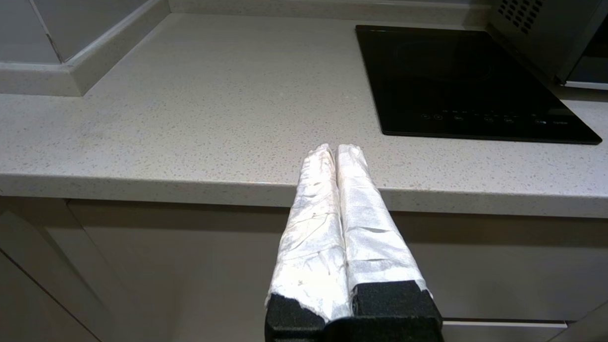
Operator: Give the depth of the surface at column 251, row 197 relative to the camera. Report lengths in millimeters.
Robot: 389 millimeters
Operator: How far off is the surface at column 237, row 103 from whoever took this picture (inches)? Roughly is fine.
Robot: 20 inches
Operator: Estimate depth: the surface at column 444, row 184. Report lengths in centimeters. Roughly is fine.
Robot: 39 centimeters
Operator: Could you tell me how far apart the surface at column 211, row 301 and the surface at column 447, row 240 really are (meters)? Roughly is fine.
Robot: 0.45 meters
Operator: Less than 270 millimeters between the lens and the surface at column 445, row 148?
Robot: no
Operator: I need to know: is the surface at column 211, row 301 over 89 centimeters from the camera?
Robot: no
